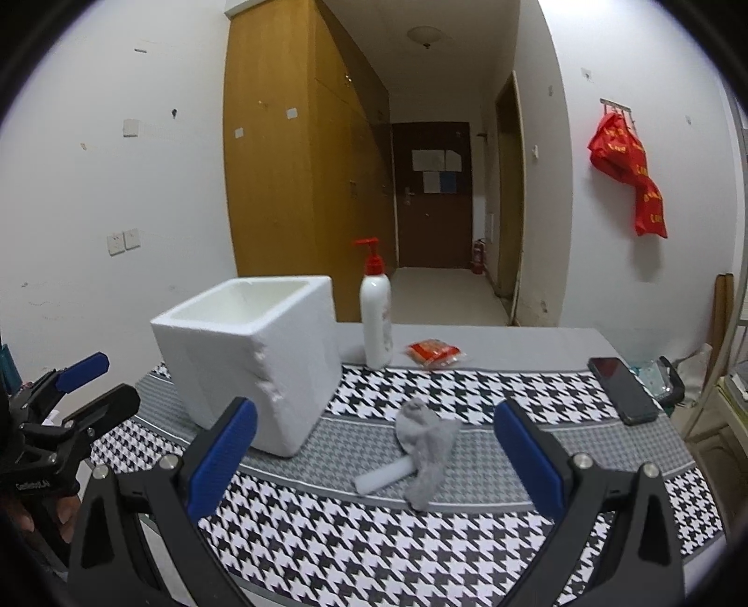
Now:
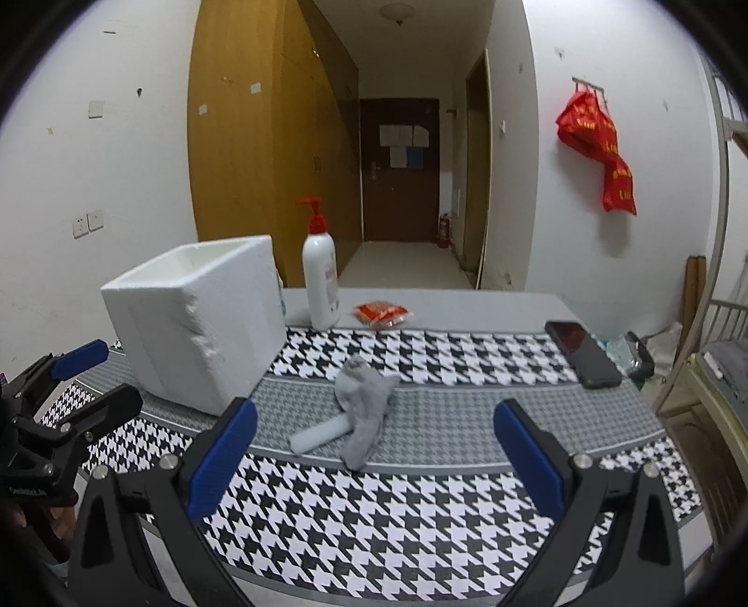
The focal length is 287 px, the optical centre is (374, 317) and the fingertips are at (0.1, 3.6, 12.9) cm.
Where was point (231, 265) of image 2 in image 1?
[296, 310]
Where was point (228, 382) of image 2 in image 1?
[291, 425]
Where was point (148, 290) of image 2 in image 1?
[211, 333]
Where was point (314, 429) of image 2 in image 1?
[378, 471]
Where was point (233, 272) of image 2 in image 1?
[298, 317]
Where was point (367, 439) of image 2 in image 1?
[433, 482]
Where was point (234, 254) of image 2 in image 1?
[299, 298]
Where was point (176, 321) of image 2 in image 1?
[243, 367]
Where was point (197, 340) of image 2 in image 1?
[264, 386]
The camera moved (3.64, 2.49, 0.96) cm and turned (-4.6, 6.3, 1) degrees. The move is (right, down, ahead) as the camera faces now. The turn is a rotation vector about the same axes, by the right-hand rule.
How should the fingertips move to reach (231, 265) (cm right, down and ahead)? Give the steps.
Match in image 1: (296, 310)
Lens distortion: too large to triangulate
Estimated depth: about 26.8 cm
Right of the camera: about -14.9 cm
Down from the camera: about -5.5 cm
Offset = (right, down, depth) - fingertips = (-14.9, -5.5, 26.8) - (0.1, 3.6, 12.9) = (-15.0, -9.1, 13.9) cm
If I closed now, would that point be between the fingertips? no
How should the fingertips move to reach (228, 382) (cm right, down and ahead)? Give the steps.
Match in image 1: (291, 425)
Lens distortion: too large to triangulate
Estimated depth: about 26.9 cm
Right of the camera: about -15.4 cm
Down from the camera: about 6.8 cm
Offset = (right, down, depth) - fingertips = (-15.4, 6.8, 26.9) - (0.1, 3.6, 12.9) = (-15.5, 3.2, 14.0) cm
If I closed now, would that point be between the fingertips? no
